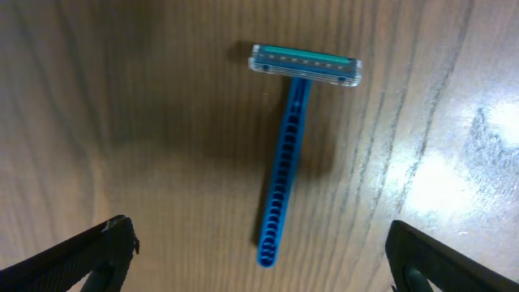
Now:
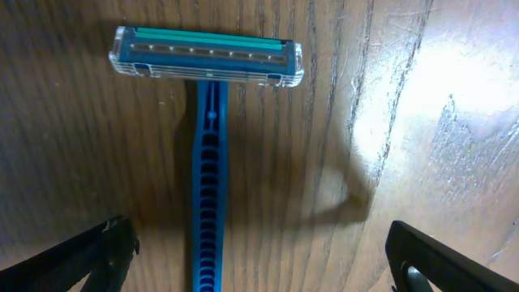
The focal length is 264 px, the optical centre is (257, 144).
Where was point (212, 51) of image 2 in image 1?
[305, 61]
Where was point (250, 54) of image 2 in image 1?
[328, 65]
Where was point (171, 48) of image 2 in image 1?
[282, 58]
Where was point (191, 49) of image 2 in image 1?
[293, 59]
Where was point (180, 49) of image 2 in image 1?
[287, 58]
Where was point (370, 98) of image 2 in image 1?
[411, 105]
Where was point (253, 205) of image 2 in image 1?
[314, 176]
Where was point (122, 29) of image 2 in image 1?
[257, 46]
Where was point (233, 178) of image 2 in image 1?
[303, 153]
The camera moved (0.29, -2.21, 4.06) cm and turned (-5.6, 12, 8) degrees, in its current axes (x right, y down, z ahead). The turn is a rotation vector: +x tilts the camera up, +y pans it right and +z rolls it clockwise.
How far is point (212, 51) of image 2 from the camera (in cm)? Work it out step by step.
In image 1: (305, 61)
Lens distortion: small
Without the rotation = (305, 61) rotated by (5.6, -12, -8) degrees = (236, 31)
Parallax in x = 236 − 212 = 24 px
Pixels from centre = 236 − 257 = -21 px
Depth = (focal length × move right − pixels from centre × move ahead) / parallax = (264 × 0.29 − (-21) × 4.06) / 24 = (76.56 − (-85.26)) / 24 = 161.82 / 24 = 6.7 cm
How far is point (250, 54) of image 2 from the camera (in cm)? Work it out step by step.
In image 1: (328, 65)
Lens distortion: small
Without the rotation = (328, 65) rotated by (5.6, -12, -8) degrees = (259, 33)
Parallax in y = 33 − 54 = -21 px
Pixels from centre = 33 − 144 = -111 px
Depth = (focal length × move down − pixels from centre × move ahead) / parallax = (264 × (-2.21) − (-111) × 4.06) / (-21) = (-583.44 − (-450.66)) / (-21) = -132.78 / (-21) = 6.3 cm
